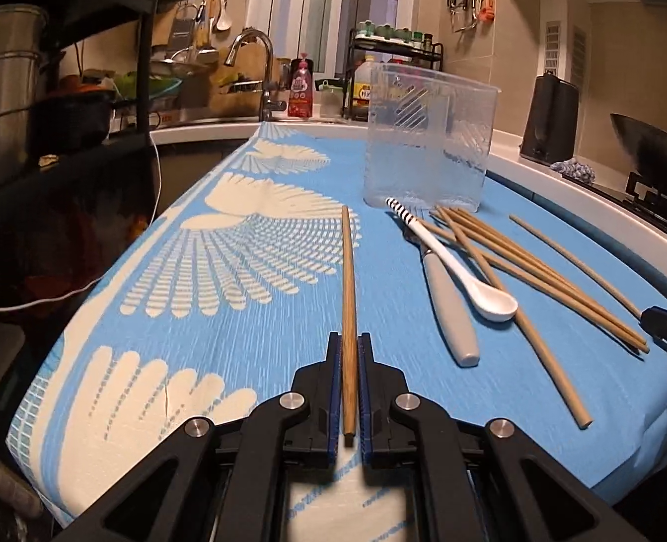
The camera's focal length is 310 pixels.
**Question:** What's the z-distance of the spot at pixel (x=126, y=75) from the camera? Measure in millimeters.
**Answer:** 791 mm.

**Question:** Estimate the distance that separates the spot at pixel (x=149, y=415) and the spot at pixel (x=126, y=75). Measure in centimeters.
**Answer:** 129.8 cm.

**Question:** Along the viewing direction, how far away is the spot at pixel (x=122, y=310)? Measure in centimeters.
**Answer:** 13.2 cm.

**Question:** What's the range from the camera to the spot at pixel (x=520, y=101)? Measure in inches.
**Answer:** 32.1 in.

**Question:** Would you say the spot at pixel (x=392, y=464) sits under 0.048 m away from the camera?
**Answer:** No.

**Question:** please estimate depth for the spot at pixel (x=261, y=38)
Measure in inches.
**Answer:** 34.4 in.

